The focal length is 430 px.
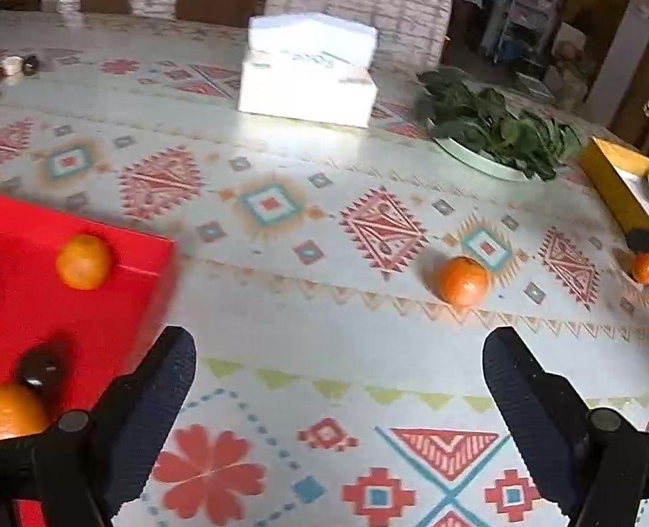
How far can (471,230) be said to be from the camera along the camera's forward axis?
35.6cm

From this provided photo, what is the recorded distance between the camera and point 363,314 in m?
0.27

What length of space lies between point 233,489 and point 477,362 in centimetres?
16.7

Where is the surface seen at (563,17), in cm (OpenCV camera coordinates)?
(214.7, -214.5, 290.1)

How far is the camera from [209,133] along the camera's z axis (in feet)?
1.24

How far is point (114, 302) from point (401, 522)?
19.8 cm

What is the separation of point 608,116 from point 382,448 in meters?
3.12

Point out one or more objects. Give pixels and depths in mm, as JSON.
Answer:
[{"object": "yellow tray", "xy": [614, 181], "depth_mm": 435}, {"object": "white tissue box", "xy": [307, 81], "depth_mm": 393}, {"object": "smaller orange", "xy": [645, 269], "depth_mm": 338}]

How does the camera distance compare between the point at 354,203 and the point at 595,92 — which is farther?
the point at 595,92

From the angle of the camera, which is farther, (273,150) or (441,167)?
(441,167)

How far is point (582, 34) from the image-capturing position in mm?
2726

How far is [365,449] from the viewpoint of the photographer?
209mm

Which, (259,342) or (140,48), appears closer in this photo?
(259,342)

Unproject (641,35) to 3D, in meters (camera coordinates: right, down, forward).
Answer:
(2.110, -1.444, 1.947)

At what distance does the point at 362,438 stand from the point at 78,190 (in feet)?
0.89

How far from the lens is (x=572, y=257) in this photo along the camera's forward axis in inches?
14.12

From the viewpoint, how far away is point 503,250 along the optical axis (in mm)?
345

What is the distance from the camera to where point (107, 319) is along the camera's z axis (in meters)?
0.22
